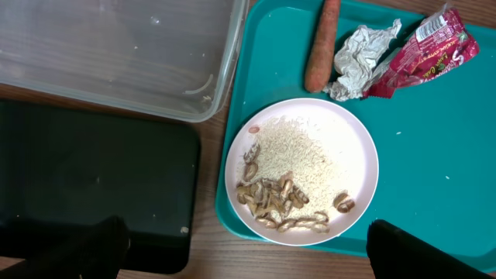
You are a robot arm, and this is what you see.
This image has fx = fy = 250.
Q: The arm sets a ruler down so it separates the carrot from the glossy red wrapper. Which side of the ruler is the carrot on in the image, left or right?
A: Left
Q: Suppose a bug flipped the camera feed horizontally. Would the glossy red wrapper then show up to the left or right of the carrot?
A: Left
